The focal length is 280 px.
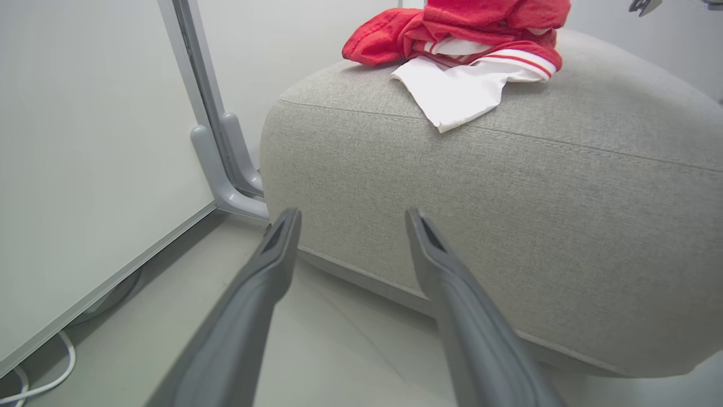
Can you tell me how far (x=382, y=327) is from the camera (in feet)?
1.49

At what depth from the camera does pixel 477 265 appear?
0.944 ft

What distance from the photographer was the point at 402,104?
0.29m

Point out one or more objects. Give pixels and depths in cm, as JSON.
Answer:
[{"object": "bright red soft clothing", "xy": [480, 17], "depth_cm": 27.3}]

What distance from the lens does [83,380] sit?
383 millimetres

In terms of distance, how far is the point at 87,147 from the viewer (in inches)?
14.96

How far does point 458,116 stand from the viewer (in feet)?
0.83

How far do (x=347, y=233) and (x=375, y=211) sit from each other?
63 mm

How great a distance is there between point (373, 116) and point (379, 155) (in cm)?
4.2

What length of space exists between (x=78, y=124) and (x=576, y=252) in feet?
1.99

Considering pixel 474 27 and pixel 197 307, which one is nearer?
pixel 474 27

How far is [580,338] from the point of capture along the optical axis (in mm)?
271

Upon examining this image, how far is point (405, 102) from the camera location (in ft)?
0.95

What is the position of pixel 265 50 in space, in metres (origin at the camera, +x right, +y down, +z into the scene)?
(-0.228, -0.341, 0.650)

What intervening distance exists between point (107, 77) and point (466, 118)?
0.49m

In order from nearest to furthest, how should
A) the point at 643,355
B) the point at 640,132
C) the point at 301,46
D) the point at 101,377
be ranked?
the point at 640,132 < the point at 643,355 < the point at 101,377 < the point at 301,46

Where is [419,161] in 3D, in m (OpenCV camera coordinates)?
(0.057, -0.032, 0.273)

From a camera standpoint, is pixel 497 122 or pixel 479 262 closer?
pixel 497 122
